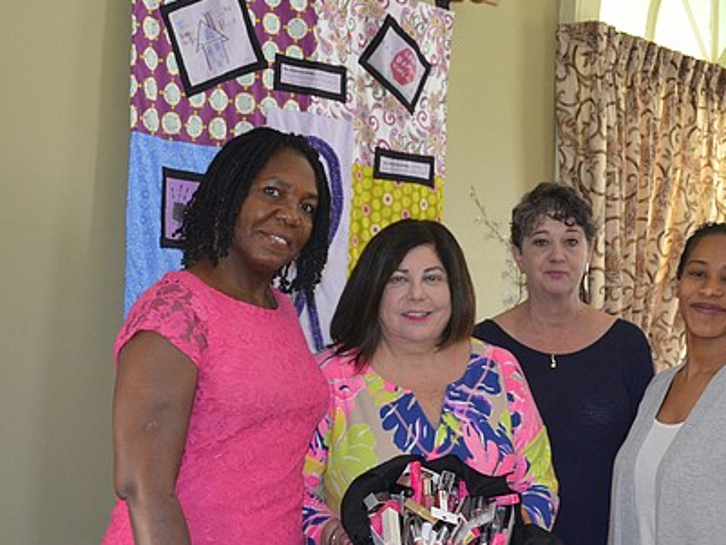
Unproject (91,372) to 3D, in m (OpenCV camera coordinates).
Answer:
(-0.57, 0.21, 2.89)

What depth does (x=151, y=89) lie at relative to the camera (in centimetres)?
291

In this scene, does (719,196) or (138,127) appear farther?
(719,196)

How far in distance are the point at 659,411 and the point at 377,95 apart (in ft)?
4.71

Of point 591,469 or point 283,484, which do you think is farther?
point 591,469

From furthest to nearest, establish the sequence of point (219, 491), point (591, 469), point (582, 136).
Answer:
point (582, 136) → point (591, 469) → point (219, 491)

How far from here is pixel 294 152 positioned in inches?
84.9

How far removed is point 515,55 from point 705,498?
2199 millimetres

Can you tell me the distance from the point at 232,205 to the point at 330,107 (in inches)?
51.3

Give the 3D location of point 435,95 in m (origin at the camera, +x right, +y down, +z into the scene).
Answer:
(0.20, -0.49, 3.64)

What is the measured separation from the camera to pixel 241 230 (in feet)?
6.79

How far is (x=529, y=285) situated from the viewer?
2808 millimetres

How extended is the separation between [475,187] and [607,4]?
1.12m

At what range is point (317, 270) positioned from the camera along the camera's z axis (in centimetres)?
228

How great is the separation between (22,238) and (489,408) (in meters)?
1.08

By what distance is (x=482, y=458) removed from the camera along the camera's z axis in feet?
7.25

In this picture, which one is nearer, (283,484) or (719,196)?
(283,484)

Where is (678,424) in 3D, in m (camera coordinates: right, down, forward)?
(0.55, 0.27, 2.25)

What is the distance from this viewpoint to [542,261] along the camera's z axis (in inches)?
110

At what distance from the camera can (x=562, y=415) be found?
2635mm

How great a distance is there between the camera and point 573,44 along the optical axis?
13.6 feet

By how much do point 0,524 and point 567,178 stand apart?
212 centimetres

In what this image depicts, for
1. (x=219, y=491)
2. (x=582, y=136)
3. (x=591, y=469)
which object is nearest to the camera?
(x=219, y=491)
